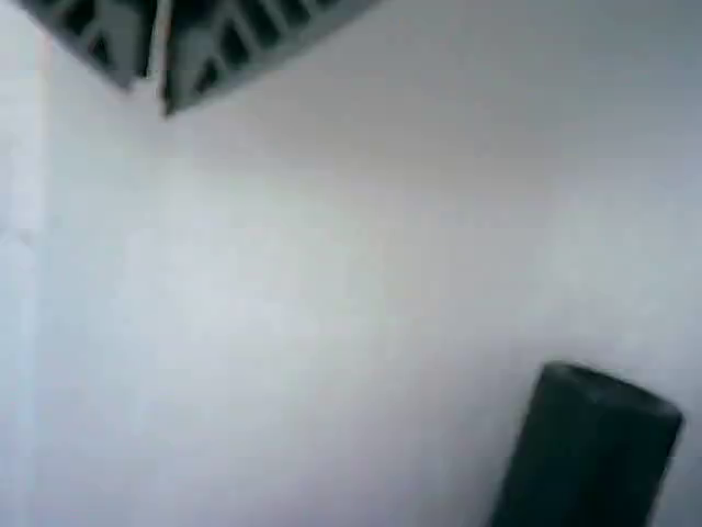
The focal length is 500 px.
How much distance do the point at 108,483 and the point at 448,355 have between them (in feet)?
0.356

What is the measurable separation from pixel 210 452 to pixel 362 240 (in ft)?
0.261

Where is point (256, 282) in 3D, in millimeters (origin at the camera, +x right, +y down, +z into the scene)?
(-28, 9, 160)

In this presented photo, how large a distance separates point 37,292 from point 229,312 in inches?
2.39

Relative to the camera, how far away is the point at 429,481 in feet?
0.489

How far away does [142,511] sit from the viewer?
14.6 cm

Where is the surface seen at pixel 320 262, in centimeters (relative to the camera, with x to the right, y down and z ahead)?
(-0.8, 0.2, 16.1)

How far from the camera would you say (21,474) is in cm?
14.7

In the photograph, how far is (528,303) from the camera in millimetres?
160

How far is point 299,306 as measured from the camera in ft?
0.520

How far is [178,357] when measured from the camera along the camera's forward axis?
0.508ft

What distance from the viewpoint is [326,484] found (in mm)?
148

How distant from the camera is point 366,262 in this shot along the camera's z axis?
16.1 centimetres

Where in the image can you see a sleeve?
(587, 450)

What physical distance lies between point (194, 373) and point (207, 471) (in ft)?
0.094
